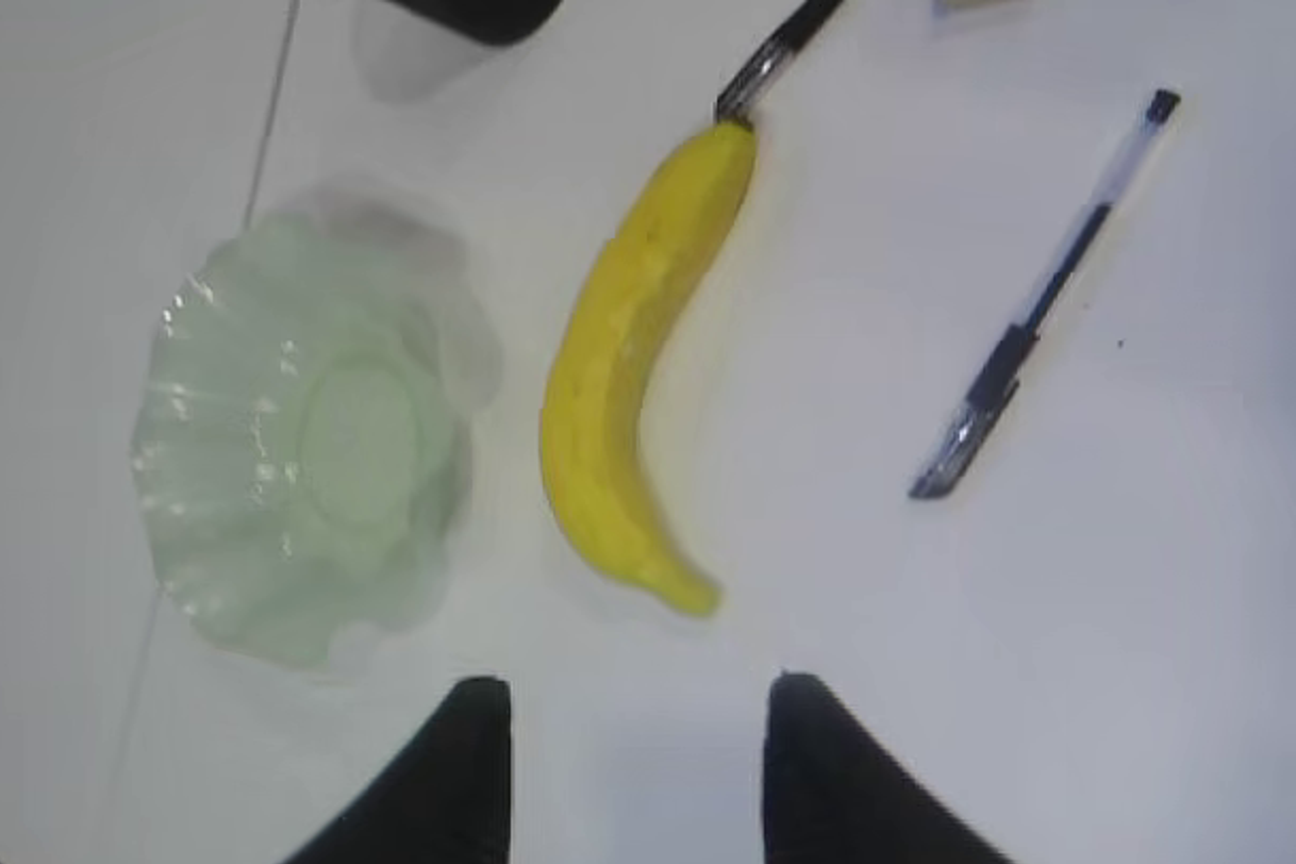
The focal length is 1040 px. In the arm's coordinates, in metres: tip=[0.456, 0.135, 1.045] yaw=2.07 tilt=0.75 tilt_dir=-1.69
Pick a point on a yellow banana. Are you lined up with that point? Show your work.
Yellow banana: at (626, 362)
Going straight down, the gripper lands at: (1145, 609)
Error right in the image ≈ -0.177 m
Error up in the image ≈ 0.089 m
Image right, in the arm's axes = (cos(yaw), sin(yaw)) = (cos(2.07), sin(2.07)) = (-0.479, 0.878)
Image up, in the arm's axes = (-sin(yaw), cos(yaw)) = (-0.878, -0.479)
Move = error right * image right + error up * image up = -0.177 * (-0.479, 0.878) + 0.089 * (-0.878, -0.479) = (0.007, -0.198) m
Goal = tip + move = (0.456, 0.135) + (0.007, -0.198) = (0.463, -0.063) m
Distance to move = sqrt(0.007^2 + (-0.198)^2) = 0.198 m
Lined up (within 0.02 m)? 0.198 >= 0.02, so no
